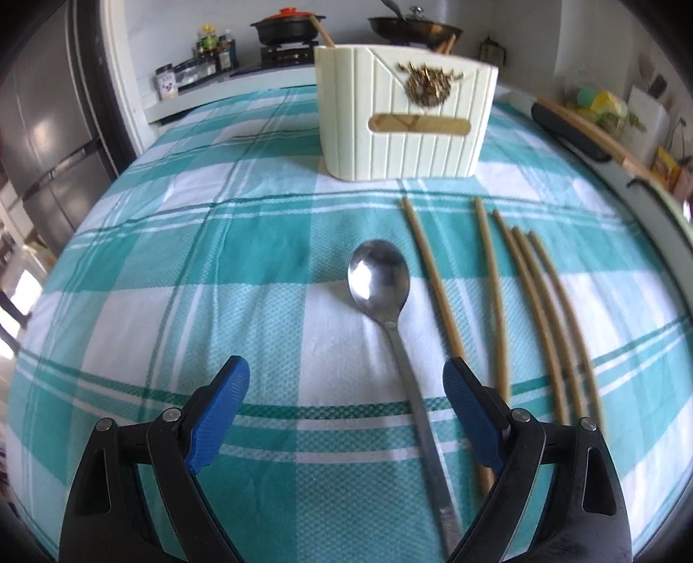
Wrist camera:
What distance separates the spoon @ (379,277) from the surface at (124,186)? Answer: I get 39.8 cm.
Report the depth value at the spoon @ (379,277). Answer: Looks like 14.2 cm.
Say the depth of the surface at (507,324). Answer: Roughly 14.2 cm.
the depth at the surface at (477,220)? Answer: The surface at (477,220) sits about 20.0 cm away.
